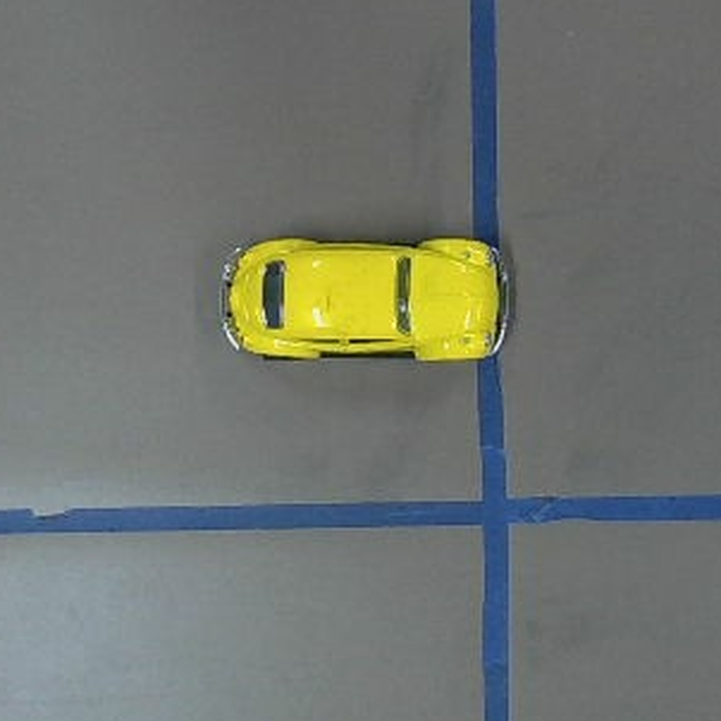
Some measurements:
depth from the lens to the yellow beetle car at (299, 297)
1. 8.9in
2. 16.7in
2. 16.7in
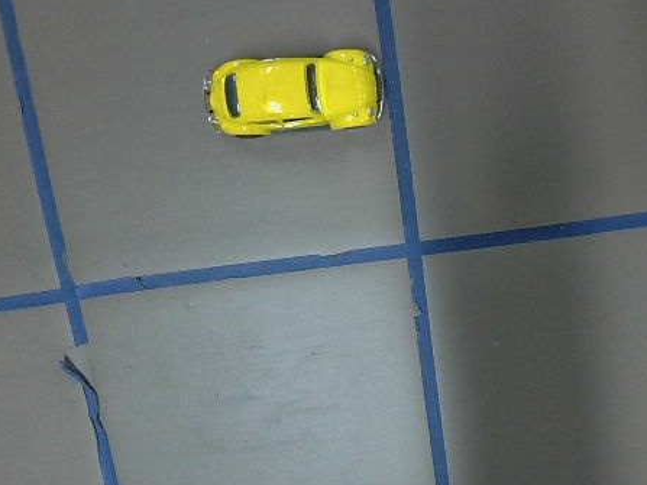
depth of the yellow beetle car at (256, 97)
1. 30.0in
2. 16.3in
2. 16.3in
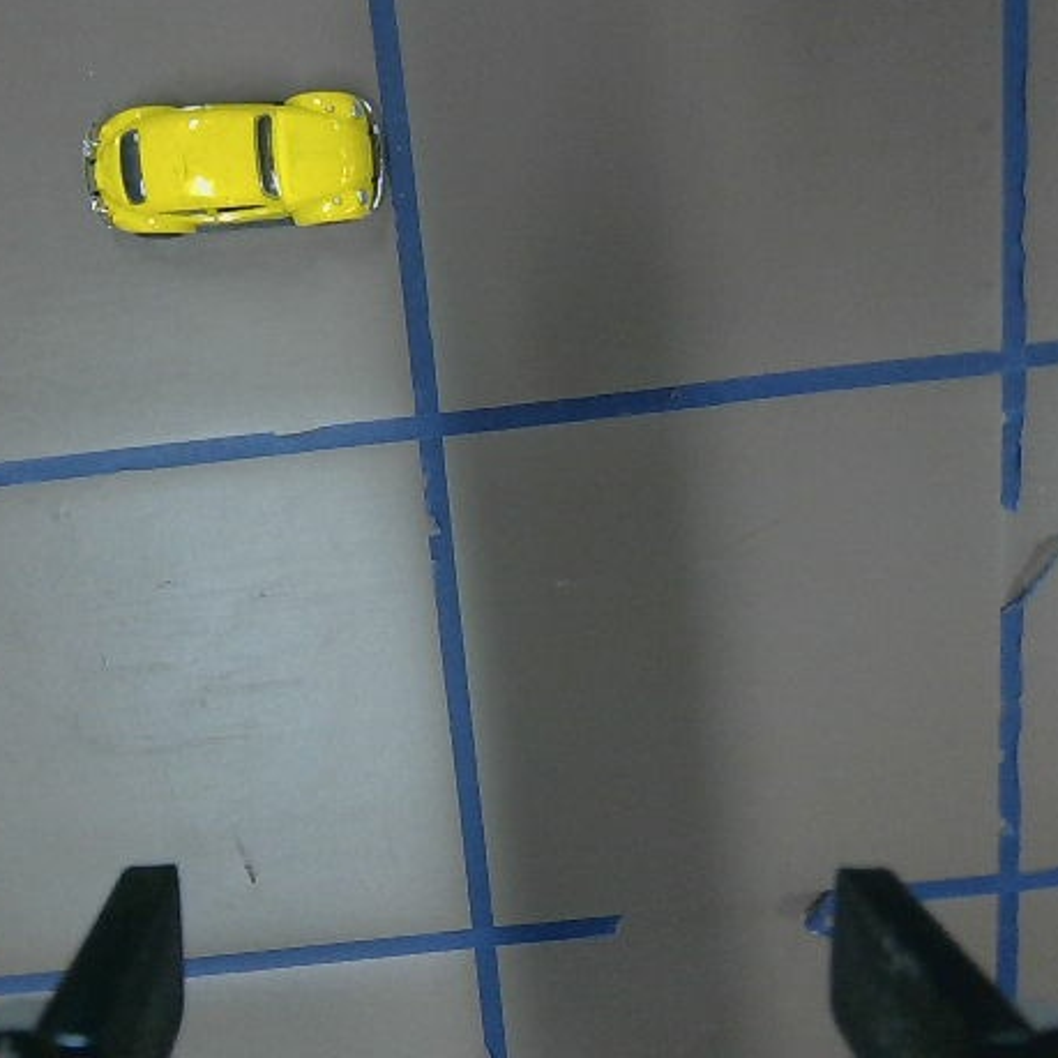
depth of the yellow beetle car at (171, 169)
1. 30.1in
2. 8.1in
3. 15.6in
3. 15.6in
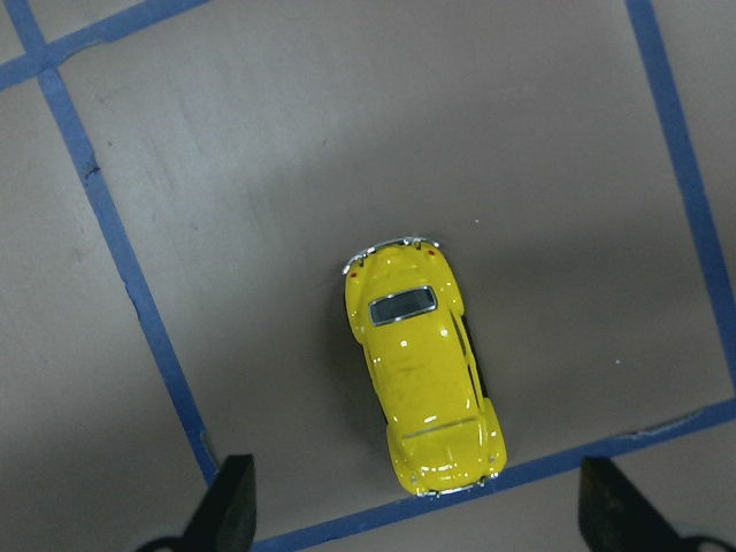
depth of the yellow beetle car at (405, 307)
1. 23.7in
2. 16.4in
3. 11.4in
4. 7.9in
4. 7.9in
